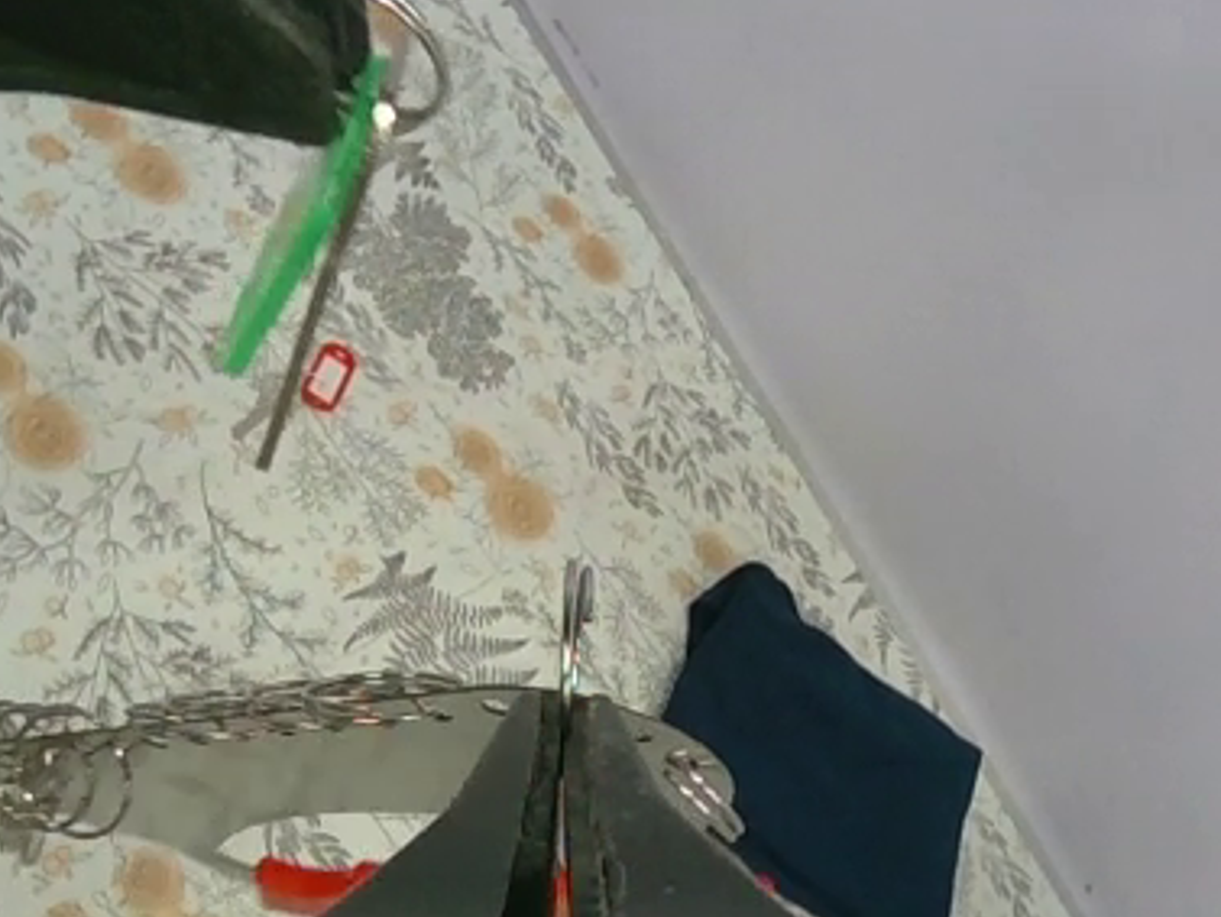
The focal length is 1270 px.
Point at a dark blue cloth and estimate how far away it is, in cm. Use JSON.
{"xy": [853, 779], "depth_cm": 75.8}
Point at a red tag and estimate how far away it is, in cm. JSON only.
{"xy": [335, 364], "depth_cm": 71.6}
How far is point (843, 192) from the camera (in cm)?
82.3
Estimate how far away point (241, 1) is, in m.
0.108
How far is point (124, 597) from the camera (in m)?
0.599
